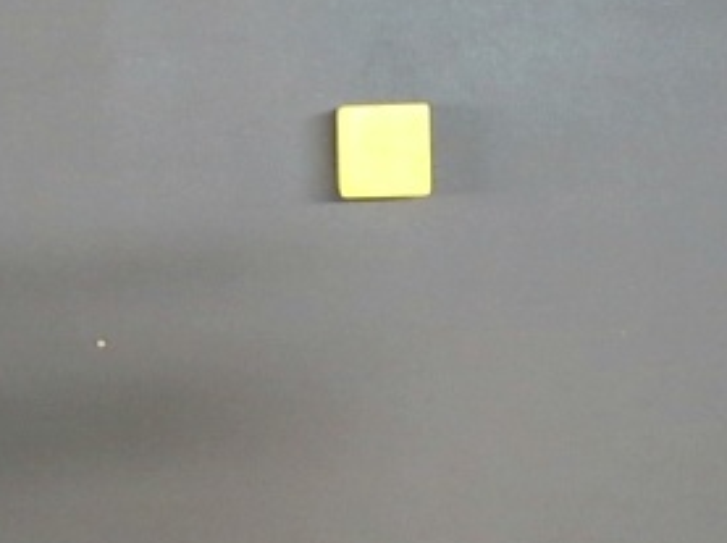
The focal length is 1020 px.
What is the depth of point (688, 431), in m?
0.61
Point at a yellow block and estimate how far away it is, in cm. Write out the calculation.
Pixel: (381, 135)
Edges: (337, 150), (429, 150)
Apparent span = 429 − 337 = 92 px
Actual span ≈ 5.0 cm
Depth = focal length × actual span ÷ apparent span = 1020 × 5.0 ÷ 92 = 55.4 cm
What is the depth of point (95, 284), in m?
0.60
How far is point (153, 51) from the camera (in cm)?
58.5
